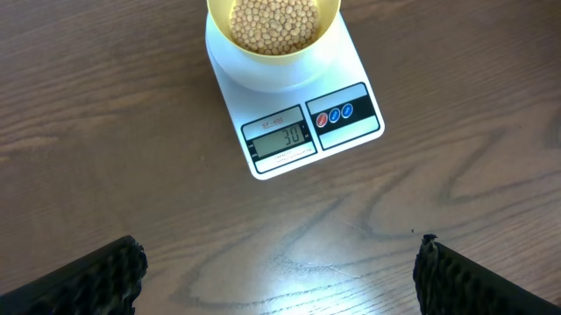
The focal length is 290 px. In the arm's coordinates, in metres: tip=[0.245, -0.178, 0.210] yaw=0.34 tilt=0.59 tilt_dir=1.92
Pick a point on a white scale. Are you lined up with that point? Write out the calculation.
White scale: pixel (304, 117)
Going straight down, the gripper lands at: (281, 215)
Error right in the image ≈ 0.023 m
Error up in the image ≈ 0.104 m
Image right, in the arm's axes = (cos(yaw), sin(yaw)) = (cos(0.34), sin(0.34)) = (0.943, 0.333)
Image up, in the arm's axes = (-sin(yaw), cos(yaw)) = (-0.333, 0.943)
Move = error right × image right + error up × image up = 0.023 × (0.943, 0.333) + 0.104 × (-0.333, 0.943) = (-0.013, 0.106) m
Goal = tip + move = (0.245, -0.178) + (-0.013, 0.106) = (0.232, -0.072) m
Length of the move = √((-0.013)² + 0.106²) = 0.107 m
Lined up (within 0.02 m)? 0.107 ≥ 0.02, so no
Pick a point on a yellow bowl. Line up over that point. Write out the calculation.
Yellow bowl: pixel (221, 16)
Going straight down, the gripper lands at: (281, 215)
Error right in the image ≈ -0.060 m
Error up in the image ≈ 0.191 m
Image right, in the arm's axes = (cos(yaw), sin(yaw)) = (cos(0.34), sin(0.34)) = (0.943, 0.333)
Image up, in the arm's axes = (-sin(yaw), cos(yaw)) = (-0.333, 0.943)
Move = error right × image right + error up × image up = -0.060 × (0.943, 0.333) + 0.191 × (-0.333, 0.943) = (-0.120, 0.160) m
Goal = tip + move = (0.245, -0.178) + (-0.120, 0.160) = (0.125, -0.018) m
Length of the move = √((-0.120)² + 0.160²) = 0.200 m
Lined up before the move (within 0.02 m)? 0.200 ≥ 0.02, so no
